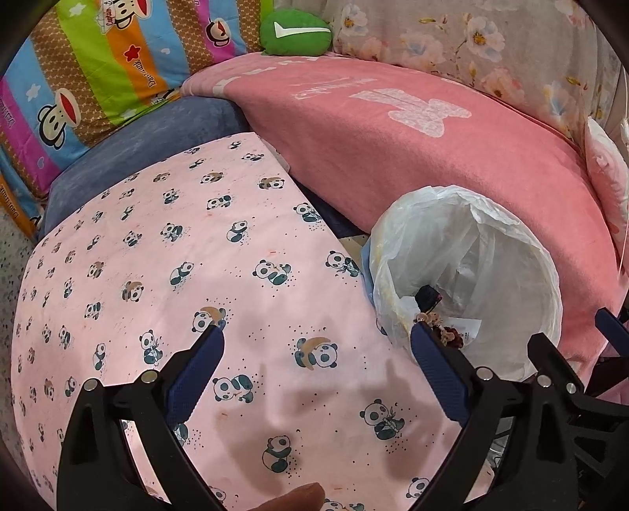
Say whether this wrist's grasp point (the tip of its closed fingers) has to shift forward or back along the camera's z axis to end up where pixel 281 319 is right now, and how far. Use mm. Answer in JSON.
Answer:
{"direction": "forward", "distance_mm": 75}

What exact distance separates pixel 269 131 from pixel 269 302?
518 millimetres

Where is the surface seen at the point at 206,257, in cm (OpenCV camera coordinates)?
(-11.9, 0.2, 24.7)

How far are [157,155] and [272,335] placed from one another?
622mm

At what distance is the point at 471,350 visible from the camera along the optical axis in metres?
0.323

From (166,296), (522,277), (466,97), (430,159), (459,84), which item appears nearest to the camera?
(166,296)

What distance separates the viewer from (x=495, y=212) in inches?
10.22

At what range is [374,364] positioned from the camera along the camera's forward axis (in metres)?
0.180

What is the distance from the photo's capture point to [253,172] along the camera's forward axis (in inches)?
13.36

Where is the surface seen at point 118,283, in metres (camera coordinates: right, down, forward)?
(-0.246, 0.035, 0.227)

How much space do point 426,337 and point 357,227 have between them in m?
0.446

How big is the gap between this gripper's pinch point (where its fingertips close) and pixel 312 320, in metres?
0.077

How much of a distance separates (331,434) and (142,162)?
70.9 cm

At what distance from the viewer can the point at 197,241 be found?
0.856 feet

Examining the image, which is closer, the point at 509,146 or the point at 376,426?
the point at 376,426

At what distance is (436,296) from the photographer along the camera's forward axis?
1.302ft

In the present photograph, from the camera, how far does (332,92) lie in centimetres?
44.6

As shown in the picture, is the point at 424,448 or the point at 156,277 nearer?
the point at 424,448

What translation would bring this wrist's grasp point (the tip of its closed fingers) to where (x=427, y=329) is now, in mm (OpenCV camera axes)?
(51, -1, -33)

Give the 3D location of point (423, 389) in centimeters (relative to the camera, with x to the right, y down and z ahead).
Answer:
(9.0, 11.0, 16.3)

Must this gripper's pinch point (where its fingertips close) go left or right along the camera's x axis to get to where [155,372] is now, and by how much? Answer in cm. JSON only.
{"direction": "left", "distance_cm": 5.9}

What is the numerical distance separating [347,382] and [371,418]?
0.037 metres

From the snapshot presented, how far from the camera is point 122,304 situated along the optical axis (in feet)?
0.689

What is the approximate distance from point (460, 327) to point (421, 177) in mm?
266

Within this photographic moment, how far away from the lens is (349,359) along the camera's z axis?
0.184 m

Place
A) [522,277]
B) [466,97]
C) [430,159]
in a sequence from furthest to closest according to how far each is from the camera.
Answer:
[466,97], [430,159], [522,277]

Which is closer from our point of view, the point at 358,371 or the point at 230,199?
the point at 358,371
